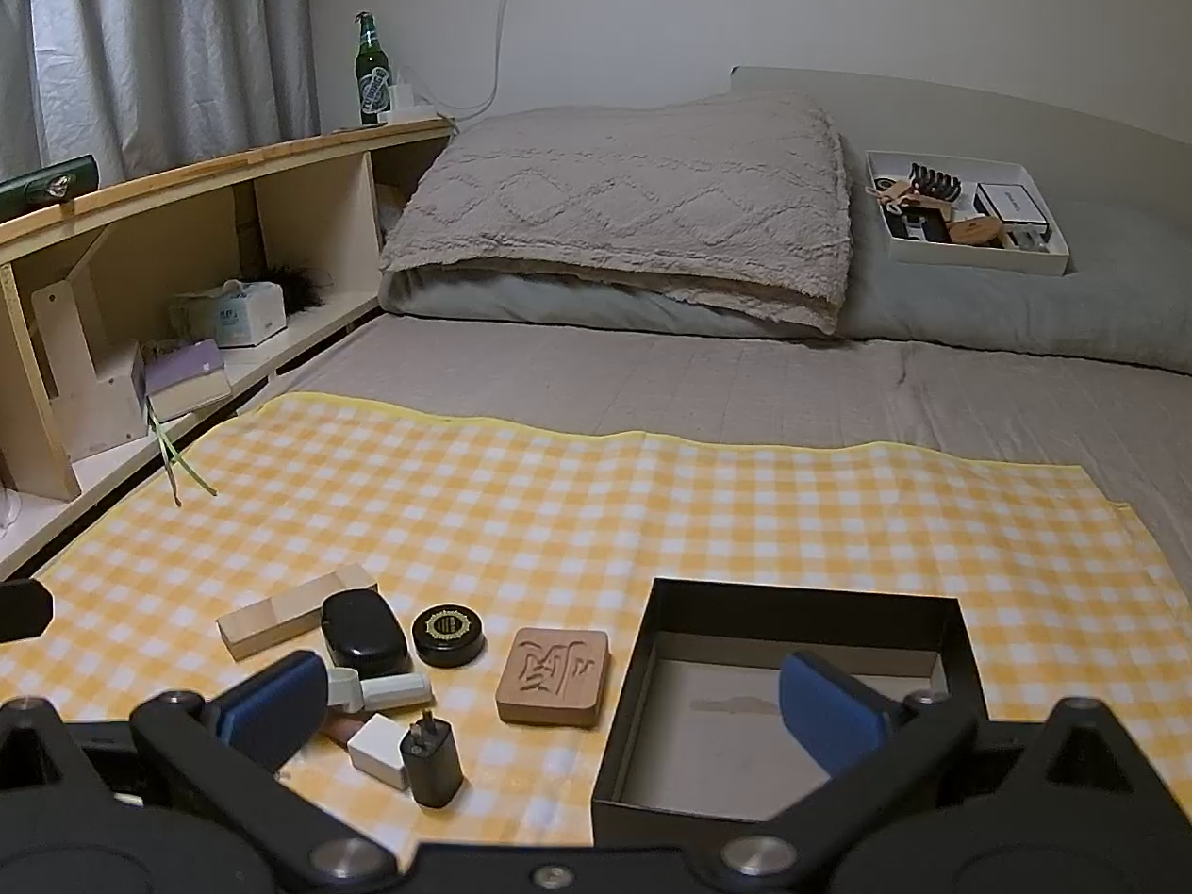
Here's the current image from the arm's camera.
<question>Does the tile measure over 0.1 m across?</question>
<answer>No</answer>
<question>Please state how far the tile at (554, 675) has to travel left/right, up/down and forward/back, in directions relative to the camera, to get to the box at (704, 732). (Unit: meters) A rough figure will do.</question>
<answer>right 0.09, down 0.03 and back 0.03</answer>
